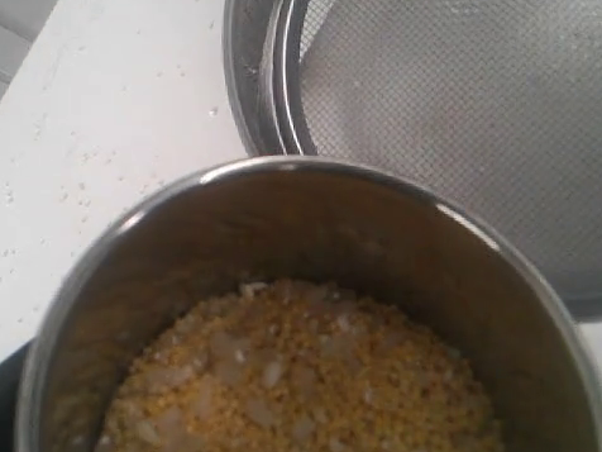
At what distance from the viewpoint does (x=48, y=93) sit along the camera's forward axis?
0.357 m

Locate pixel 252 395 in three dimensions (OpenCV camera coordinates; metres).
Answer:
(-0.007, 0.024, 0.091)

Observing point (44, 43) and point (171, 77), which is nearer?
point (171, 77)

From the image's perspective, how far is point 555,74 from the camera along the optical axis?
0.236m

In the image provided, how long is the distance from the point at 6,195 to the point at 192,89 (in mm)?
133

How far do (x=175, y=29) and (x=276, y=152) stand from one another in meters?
0.134

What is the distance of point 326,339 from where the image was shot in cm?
10.4

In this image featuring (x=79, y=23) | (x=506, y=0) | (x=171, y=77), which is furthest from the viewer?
(x=79, y=23)

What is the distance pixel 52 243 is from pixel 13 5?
14.1cm

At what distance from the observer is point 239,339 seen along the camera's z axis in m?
0.104

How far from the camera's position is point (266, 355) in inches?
3.95

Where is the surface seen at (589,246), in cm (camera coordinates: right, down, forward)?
(9.7, 0.7, 21.6)

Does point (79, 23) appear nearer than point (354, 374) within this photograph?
No

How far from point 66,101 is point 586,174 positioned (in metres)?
0.270

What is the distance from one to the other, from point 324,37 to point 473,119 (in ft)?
0.242

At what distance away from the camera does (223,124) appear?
0.298m

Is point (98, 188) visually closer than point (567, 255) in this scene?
No

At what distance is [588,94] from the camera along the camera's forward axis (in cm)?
22.9

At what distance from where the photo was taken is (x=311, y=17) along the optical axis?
0.266 meters

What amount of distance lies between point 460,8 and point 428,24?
0.014 meters

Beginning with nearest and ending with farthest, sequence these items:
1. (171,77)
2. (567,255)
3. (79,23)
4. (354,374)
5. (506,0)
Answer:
1. (354,374)
2. (567,255)
3. (506,0)
4. (171,77)
5. (79,23)

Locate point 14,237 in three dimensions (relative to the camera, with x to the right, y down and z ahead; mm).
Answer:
(-160, 6, 344)

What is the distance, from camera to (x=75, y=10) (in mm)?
361
